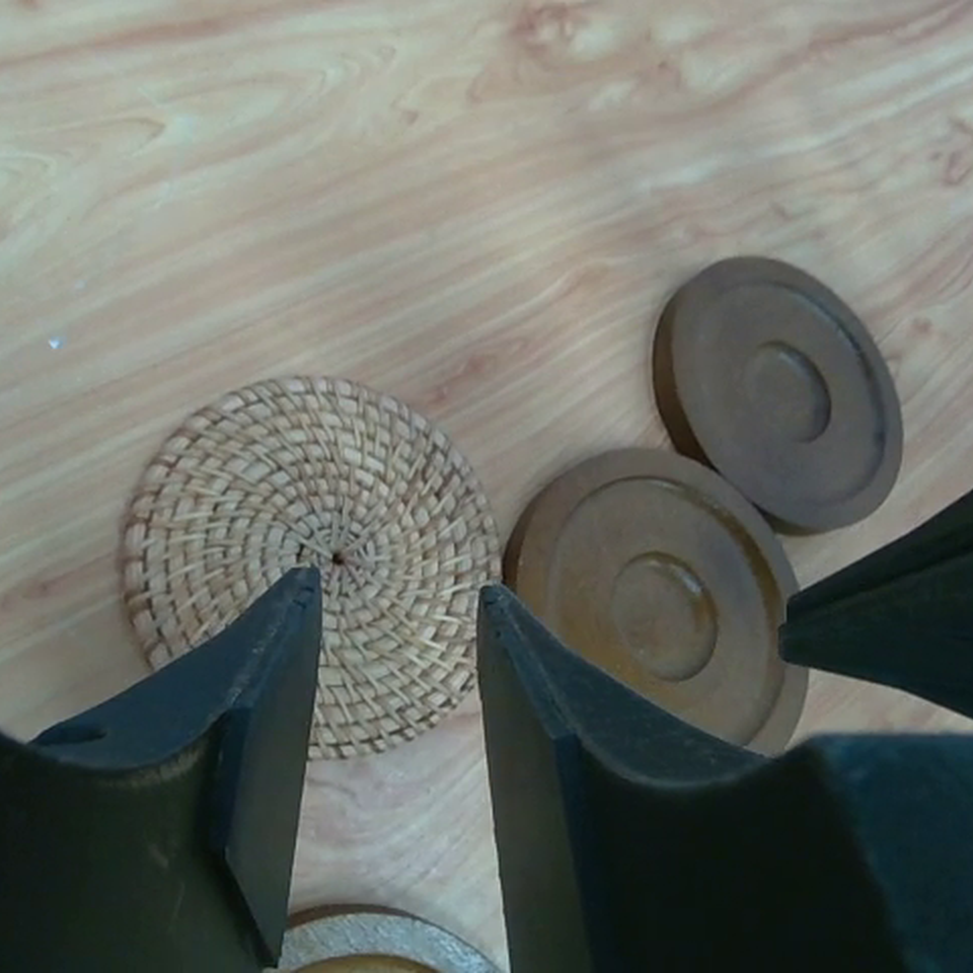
Q: Please report the distance between the fingertips and the brown coaster at pixel (773,380). Report lengths in inches.
A: ~8 inches.
Q: how far the tan woven coaster at pixel (298,471) from gripper fingers
Report lengths in inches.
A: ~3 inches.
